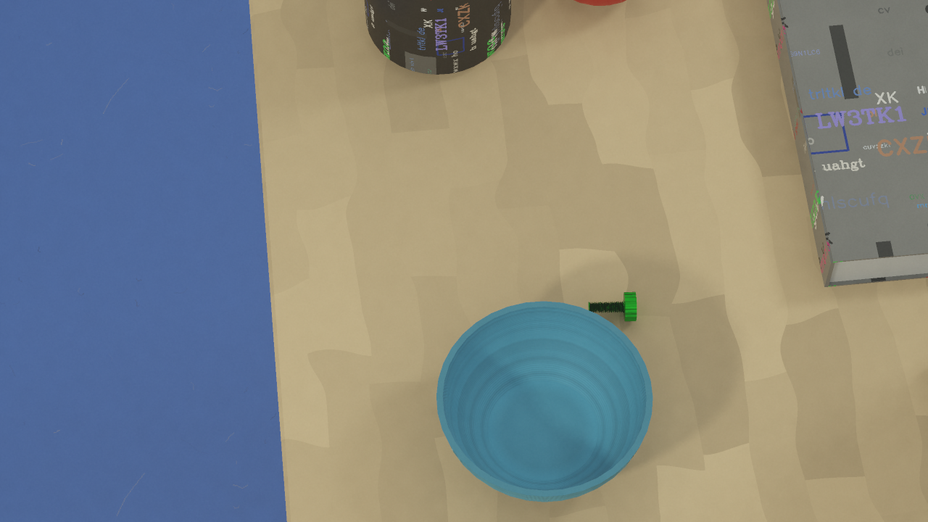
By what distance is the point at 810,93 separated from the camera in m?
1.151

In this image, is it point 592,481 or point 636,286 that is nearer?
point 592,481

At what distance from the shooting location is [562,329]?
1.086 metres

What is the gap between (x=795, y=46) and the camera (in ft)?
3.821

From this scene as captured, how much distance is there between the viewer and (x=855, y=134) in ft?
3.735

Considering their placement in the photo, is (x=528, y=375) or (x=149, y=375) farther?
(x=149, y=375)

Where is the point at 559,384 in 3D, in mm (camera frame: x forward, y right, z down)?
(1096, 46, 60)

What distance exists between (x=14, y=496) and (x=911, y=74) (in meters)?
0.894

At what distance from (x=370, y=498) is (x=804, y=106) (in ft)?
0.977

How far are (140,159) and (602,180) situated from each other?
0.844 m

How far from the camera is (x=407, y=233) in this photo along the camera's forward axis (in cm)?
114.3

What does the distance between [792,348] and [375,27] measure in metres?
0.271

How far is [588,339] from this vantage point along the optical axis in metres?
1.084

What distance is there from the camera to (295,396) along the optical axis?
3.606 feet

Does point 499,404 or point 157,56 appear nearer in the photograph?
point 499,404

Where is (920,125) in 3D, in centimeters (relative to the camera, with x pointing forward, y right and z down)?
(114.1, 22.9, -6.8)

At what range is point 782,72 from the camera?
118.4cm
